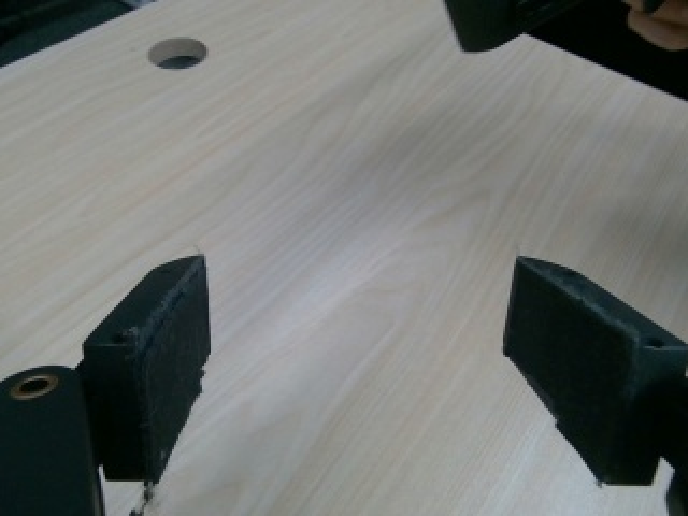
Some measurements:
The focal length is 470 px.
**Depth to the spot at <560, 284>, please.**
8.7 centimeters

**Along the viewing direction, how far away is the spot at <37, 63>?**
36.1 centimeters

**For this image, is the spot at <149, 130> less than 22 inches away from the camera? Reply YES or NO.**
YES

